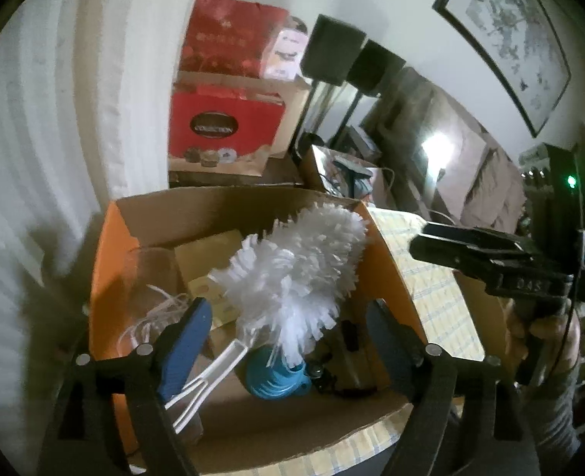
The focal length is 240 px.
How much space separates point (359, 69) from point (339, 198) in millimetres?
766

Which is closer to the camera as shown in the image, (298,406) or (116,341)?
(116,341)

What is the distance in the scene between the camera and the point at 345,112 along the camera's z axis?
1.018 m

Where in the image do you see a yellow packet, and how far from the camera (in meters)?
(210, 252), 0.224 meters

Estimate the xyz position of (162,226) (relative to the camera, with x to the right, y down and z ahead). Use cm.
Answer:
(-14.7, -1.3, 23.9)

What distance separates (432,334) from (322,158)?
0.609m

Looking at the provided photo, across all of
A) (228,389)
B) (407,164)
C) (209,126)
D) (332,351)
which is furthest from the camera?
(407,164)

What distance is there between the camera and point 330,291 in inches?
8.09

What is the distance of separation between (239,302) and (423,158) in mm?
853

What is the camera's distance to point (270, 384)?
19.1 centimetres

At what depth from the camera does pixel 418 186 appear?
747mm

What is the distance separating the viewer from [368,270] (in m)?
0.284

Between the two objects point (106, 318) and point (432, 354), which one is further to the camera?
point (106, 318)

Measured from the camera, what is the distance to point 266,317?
0.157m

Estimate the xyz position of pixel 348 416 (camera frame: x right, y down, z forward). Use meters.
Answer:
(0.056, 0.176, 0.181)

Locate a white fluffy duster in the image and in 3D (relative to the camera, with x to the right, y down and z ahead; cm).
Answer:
[294, 268], at (0.2, 2.3, 17.6)

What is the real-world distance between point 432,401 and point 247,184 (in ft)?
2.143

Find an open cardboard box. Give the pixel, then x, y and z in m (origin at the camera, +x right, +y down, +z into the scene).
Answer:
(106,268), at (-0.161, 0.026, 0.158)

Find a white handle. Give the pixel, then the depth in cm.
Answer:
(210,375), 15.4 cm

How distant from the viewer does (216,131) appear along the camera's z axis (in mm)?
511

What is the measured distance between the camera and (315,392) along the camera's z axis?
22.5 cm
